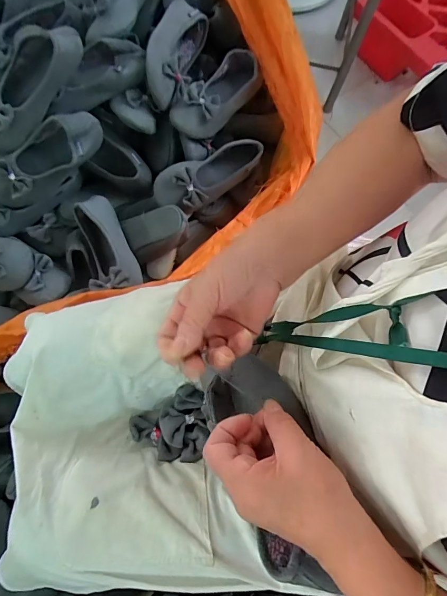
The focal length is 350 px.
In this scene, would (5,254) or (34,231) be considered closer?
(5,254)

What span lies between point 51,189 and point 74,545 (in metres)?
0.643

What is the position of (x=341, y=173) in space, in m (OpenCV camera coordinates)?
(0.111, -0.117, 0.344)

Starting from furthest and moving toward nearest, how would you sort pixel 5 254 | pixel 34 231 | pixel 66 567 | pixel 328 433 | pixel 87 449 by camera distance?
pixel 34 231 > pixel 5 254 > pixel 87 449 > pixel 66 567 > pixel 328 433

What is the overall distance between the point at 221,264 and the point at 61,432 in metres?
0.292

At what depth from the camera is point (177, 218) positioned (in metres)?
0.670

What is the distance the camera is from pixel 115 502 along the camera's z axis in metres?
0.338

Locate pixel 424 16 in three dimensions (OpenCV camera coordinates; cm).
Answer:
(57.4, -80.4, 107.8)

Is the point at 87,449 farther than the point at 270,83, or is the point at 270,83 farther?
the point at 270,83

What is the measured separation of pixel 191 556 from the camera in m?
0.322

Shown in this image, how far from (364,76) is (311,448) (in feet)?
3.983

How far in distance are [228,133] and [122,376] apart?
64.6 cm

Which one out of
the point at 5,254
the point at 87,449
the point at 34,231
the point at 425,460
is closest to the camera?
the point at 425,460

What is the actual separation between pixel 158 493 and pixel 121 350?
151 mm

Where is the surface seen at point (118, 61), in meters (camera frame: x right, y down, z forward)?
(-0.213, -0.475, 0.726)

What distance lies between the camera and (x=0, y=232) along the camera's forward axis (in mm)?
713

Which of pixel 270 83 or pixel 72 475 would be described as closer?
pixel 72 475

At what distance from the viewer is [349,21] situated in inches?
44.87

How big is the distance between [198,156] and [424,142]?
53.0 cm

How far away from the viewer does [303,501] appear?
0.231 metres

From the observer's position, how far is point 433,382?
0.204 meters

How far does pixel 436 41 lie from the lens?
1.064m

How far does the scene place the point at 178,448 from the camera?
395 mm
